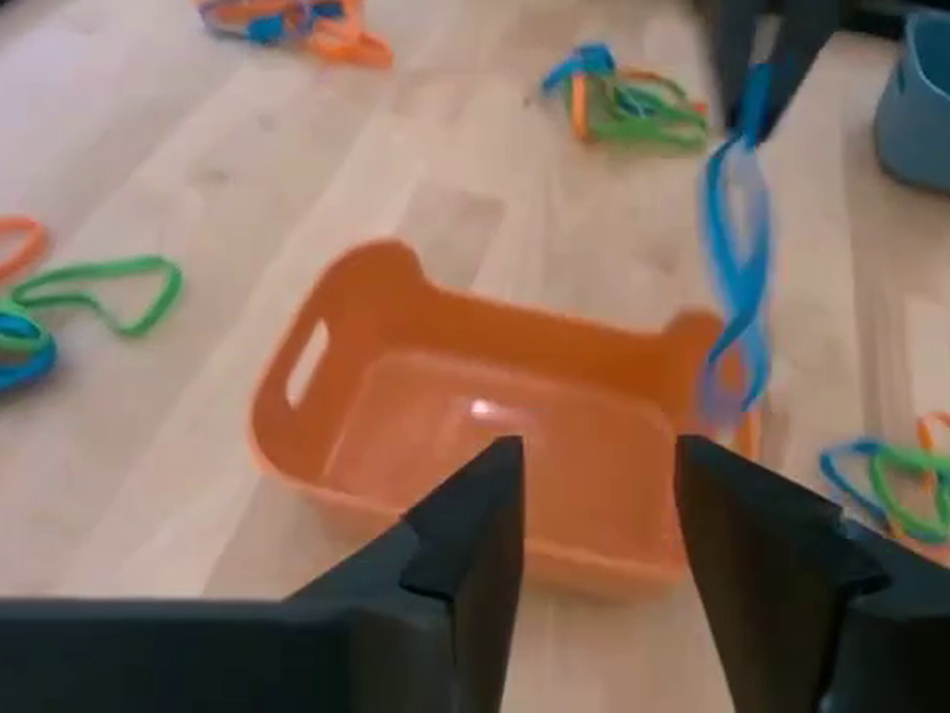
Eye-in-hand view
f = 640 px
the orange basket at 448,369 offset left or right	5 centimetres to the left
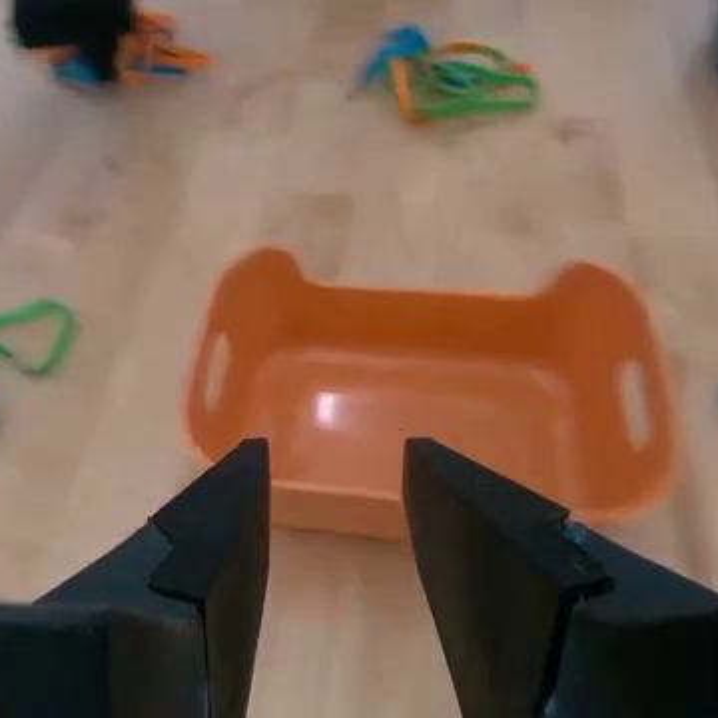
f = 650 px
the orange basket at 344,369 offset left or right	2 centimetres to the right
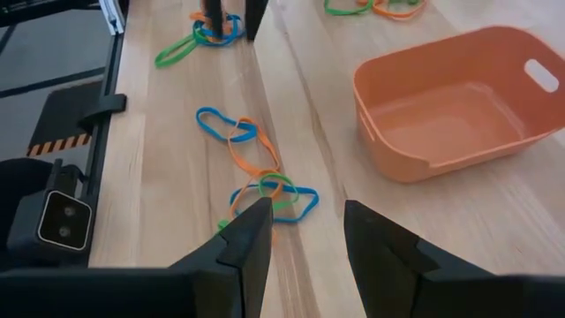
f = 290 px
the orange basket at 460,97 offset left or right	16 centimetres to the right
